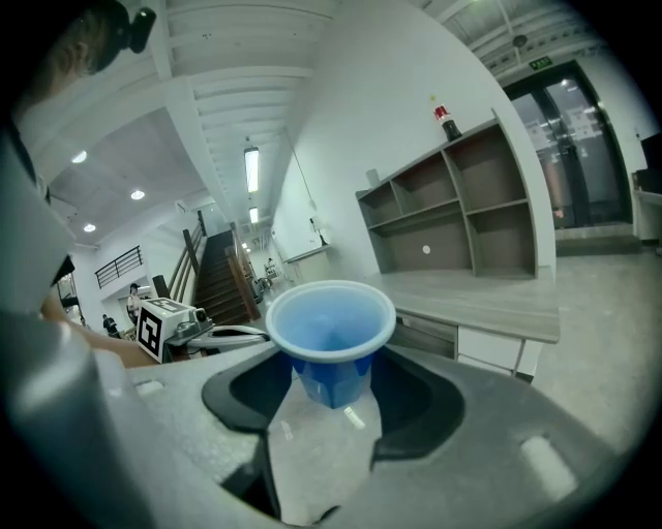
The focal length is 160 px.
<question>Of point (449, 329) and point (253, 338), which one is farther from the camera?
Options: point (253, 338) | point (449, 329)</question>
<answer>point (449, 329)</answer>
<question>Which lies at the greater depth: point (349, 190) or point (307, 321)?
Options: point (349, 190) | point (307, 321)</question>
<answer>point (349, 190)</answer>
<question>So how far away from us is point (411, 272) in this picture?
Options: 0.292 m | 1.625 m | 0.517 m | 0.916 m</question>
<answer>0.916 m</answer>
